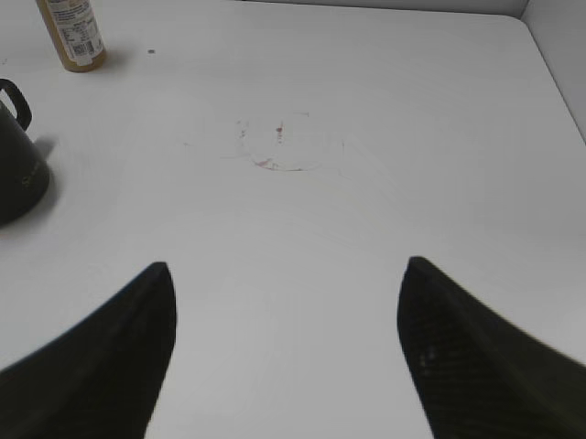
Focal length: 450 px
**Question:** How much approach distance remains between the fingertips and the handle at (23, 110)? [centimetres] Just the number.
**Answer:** 33.3

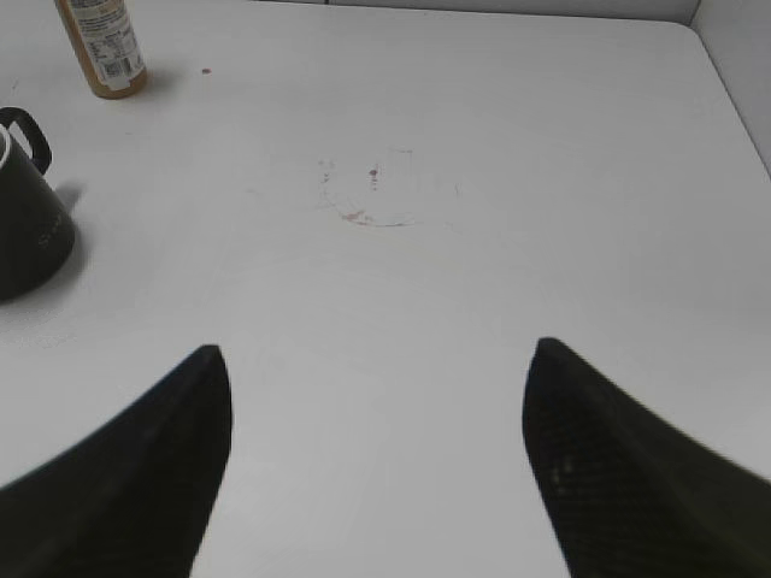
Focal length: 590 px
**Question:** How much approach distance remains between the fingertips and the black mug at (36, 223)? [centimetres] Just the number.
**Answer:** 25.5

